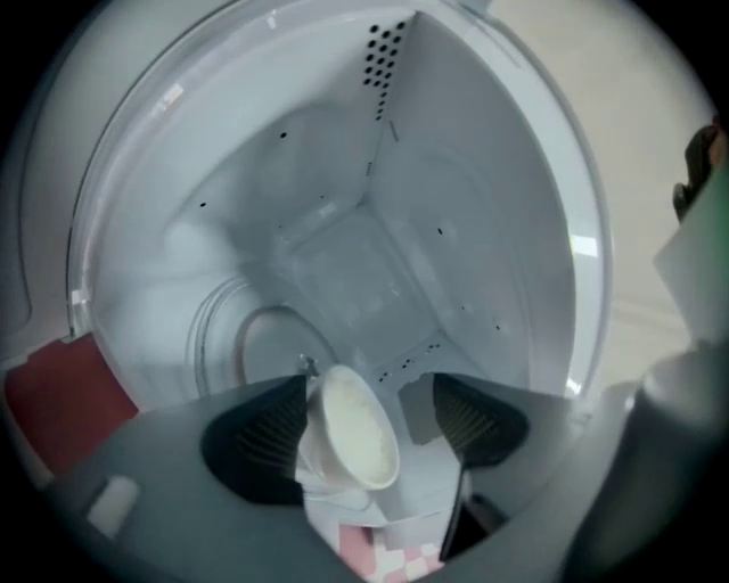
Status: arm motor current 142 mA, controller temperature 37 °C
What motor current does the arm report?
142 mA
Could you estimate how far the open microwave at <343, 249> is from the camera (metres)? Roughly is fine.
approx. 0.27 meters
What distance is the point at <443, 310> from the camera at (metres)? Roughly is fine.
approx. 0.26 meters
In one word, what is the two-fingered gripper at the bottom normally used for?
Grasping
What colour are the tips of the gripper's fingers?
The gripper's fingertips are black.
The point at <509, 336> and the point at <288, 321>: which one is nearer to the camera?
the point at <509, 336>
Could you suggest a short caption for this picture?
Gripper holding a container at an appliance's opening
